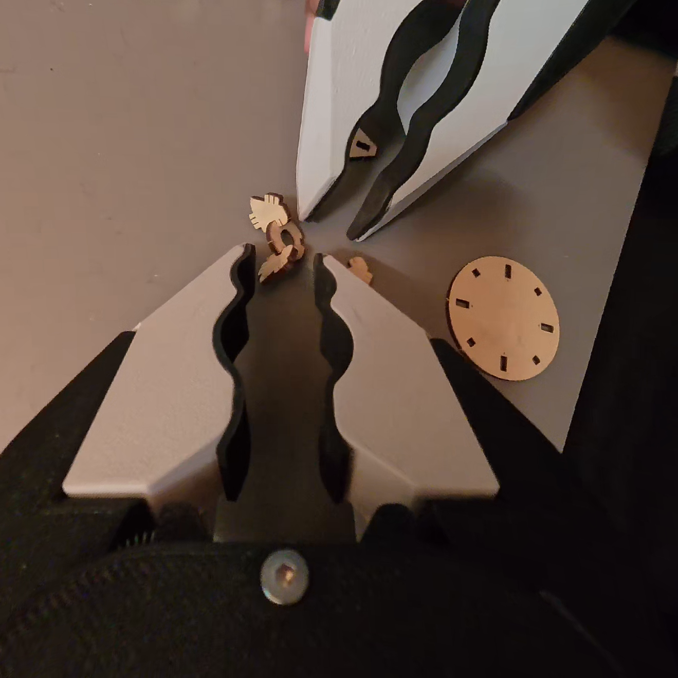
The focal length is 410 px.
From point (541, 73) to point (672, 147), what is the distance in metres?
0.19

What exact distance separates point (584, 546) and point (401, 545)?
2.5cm

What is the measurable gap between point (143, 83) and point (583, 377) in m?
0.22

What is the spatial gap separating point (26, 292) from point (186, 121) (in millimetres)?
87

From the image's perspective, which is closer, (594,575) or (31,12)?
(594,575)

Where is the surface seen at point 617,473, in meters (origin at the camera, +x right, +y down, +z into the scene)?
(0.108, 0.051, 0.187)

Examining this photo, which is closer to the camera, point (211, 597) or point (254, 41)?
point (211, 597)

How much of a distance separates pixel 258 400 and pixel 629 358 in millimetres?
165

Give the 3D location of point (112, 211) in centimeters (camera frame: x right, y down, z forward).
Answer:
(-8.2, -4.6, 13.6)

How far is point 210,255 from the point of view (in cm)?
14.6

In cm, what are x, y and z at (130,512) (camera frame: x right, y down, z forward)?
(-3.1, 2.5, 6.1)

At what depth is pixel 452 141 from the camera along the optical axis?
13.6 centimetres

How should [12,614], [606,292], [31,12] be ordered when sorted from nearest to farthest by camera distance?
[12,614], [31,12], [606,292]

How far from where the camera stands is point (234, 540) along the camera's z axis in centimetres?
13.6

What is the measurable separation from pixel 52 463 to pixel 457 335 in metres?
0.14

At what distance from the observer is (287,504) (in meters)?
0.14

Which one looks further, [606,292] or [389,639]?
[606,292]

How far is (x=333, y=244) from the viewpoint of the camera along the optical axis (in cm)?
16.4

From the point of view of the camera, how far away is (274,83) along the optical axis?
6.52 inches

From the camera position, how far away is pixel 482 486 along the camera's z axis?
0.07 meters

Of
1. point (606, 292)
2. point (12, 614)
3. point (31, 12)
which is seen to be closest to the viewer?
point (12, 614)

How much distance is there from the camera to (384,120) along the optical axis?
0.18 meters

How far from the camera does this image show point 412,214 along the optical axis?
179mm
